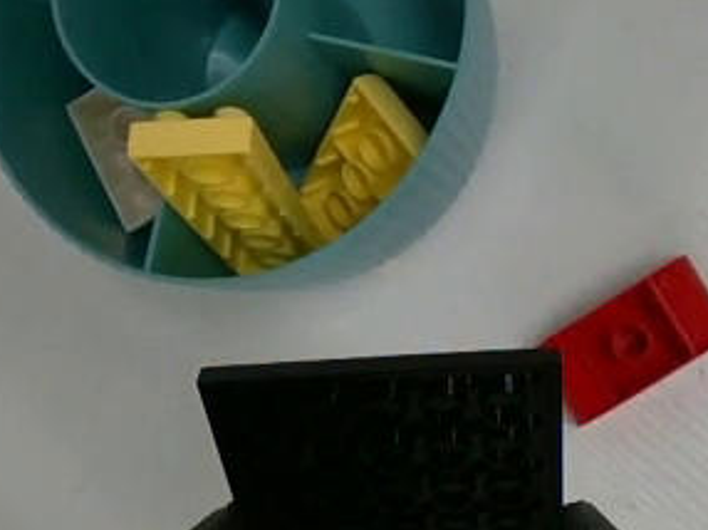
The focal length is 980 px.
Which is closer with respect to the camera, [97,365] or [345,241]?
[345,241]

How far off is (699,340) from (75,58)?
0.664 feet

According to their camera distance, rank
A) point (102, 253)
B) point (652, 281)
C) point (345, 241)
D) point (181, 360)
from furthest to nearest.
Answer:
point (181, 360)
point (652, 281)
point (102, 253)
point (345, 241)

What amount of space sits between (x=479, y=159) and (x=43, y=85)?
14.5cm

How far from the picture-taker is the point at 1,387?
0.40 m

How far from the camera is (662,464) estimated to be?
329 mm

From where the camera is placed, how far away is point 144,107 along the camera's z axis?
0.26 metres

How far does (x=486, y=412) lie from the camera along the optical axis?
0.424 ft

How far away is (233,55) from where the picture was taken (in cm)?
35.3

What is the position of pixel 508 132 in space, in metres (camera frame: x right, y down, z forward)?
(0.055, -0.046, 0.352)

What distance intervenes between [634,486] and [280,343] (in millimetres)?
140

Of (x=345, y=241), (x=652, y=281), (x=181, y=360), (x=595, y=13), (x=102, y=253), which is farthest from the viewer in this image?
(x=181, y=360)

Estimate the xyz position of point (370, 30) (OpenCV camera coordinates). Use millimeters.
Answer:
(6, -78, 344)

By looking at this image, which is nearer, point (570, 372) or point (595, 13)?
point (570, 372)

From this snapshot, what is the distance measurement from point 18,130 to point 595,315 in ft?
0.61

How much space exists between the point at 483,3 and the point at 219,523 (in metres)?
0.19

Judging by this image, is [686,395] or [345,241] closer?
[345,241]

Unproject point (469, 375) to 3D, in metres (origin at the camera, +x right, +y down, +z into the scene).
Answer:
(0.015, 0.015, 0.127)

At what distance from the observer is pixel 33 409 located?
0.39 metres

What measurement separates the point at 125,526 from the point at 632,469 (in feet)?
0.64

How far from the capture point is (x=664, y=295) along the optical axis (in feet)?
1.03

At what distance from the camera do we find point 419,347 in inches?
13.99

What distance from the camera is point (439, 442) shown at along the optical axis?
0.13 meters
